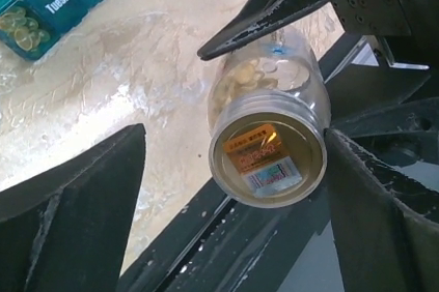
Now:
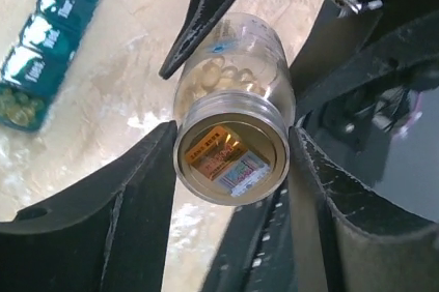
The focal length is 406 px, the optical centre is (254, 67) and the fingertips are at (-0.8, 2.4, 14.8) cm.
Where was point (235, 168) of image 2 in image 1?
[268, 169]
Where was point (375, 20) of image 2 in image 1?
[421, 80]
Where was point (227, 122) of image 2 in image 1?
[276, 123]
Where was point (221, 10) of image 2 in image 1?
[293, 17]
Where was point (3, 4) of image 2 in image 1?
out of view
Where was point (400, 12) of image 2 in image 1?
out of view
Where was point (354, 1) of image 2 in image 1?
[391, 57]
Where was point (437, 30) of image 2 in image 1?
out of view
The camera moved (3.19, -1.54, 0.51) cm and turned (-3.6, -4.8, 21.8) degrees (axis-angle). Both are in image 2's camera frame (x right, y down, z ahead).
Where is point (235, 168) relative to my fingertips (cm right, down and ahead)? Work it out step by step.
Same point in image 1: (268, 169)
Lens distortion: small
With the camera's turn undone = (268, 169) rotated by (3.6, 4.8, -21.8) degrees = (333, 125)
Disparity in x = 333 - 235 = 98 px
Pixels from centre = 333 - 254 = 79 px
Depth = (focal length * move right - pixels from centre * move ahead) / disparity = (406 * 3.19 - 79 * 0.51) / 98 = (1295.14 - 40.29) / 98 = 1254.85 / 98 = 12.8 cm
Right of the camera = (x - centre x) * depth / focal length = (235 - 254) * 12.8 / 406 = -0.6 cm
Down from the camera = (y - centre y) * depth / focal length = (168 - 67) * 12.8 / 406 = 3.2 cm
From the fingertips = (right, down, depth) - fingertips = (-0.6, 3.2, 12.8) - (-0.8, 2.4, 14.8) = (0.2, 0.8, -2.0) cm
Would closing now pinch that exact spot? yes
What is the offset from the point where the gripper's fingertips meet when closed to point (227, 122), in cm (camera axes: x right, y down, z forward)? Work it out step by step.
Same point in image 1: (276, 123)
Lens distortion: small
With the camera's turn undone = (276, 123) rotated by (3.6, 4.8, -21.8) degrees = (324, 80)
Disparity in x = 324 - 227 = 97 px
Pixels from centre = 324 - 254 = 70 px
Depth = (focal length * move right - pixels from centre * move ahead) / disparity = (406 * 3.19 - 70 * 0.51) / 97 = (1295.14 - 35.7) / 97 = 1259.44 / 97 = 13.0 cm
Right of the camera = (x - centre x) * depth / focal length = (227 - 254) * 13.0 / 406 = -0.9 cm
Down from the camera = (y - centre y) * depth / focal length = (122 - 67) * 13.0 / 406 = 1.8 cm
From the fingertips = (right, down, depth) - fingertips = (-0.9, 1.8, 13.0) - (-0.8, 2.4, 14.8) = (-0.1, -0.6, -1.8) cm
Would closing now pinch that exact spot? no
